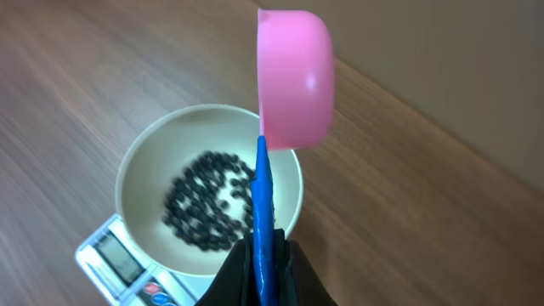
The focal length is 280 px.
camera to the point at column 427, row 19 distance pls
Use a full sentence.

The point at column 427, row 19 lies at roughly 35 centimeters from the camera.

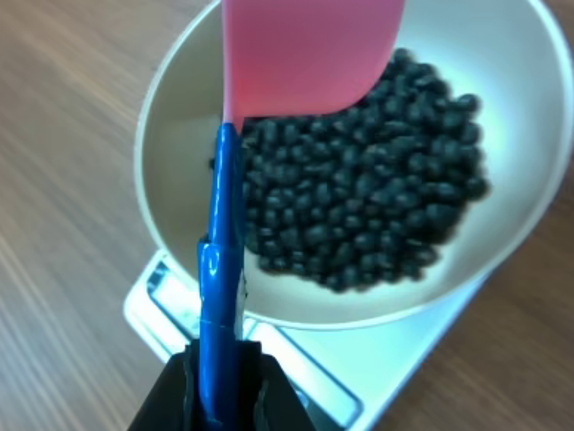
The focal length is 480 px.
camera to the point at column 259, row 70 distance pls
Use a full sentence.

The point at column 259, row 70 lies at roughly 10 centimeters from the camera.

